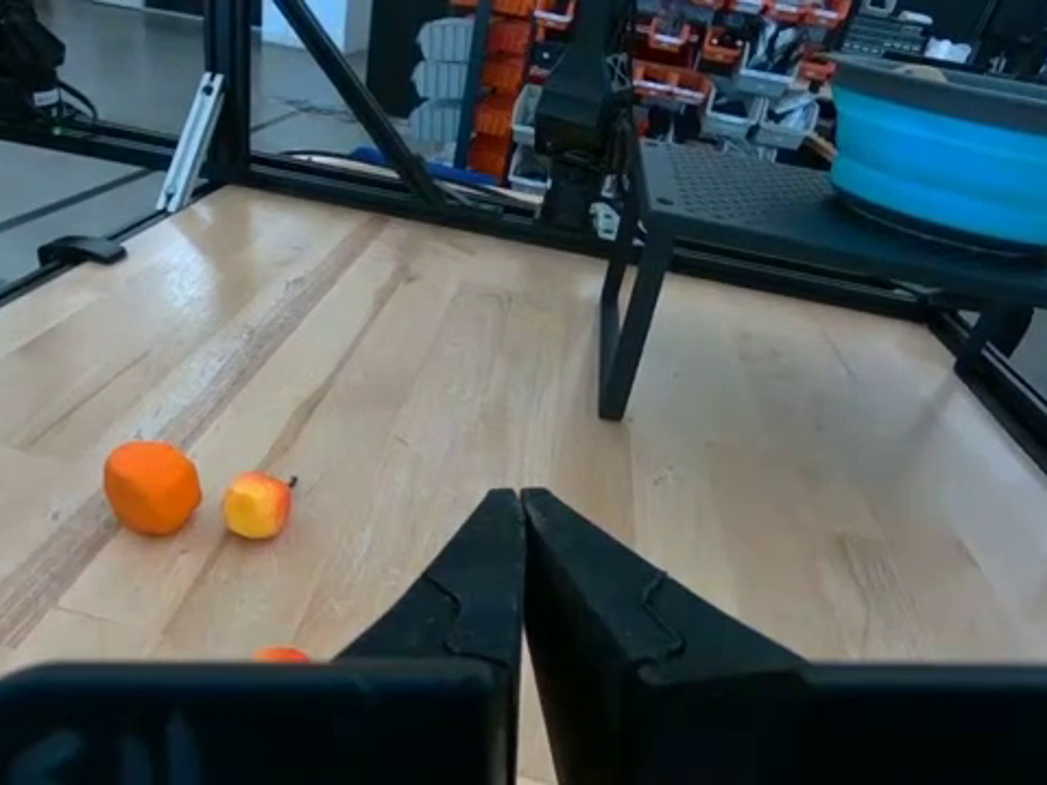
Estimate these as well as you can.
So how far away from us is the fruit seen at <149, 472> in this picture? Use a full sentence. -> The camera is separated from the fruit seen at <149, 472> by 30.2 centimeters.
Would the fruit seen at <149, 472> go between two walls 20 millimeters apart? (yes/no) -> No
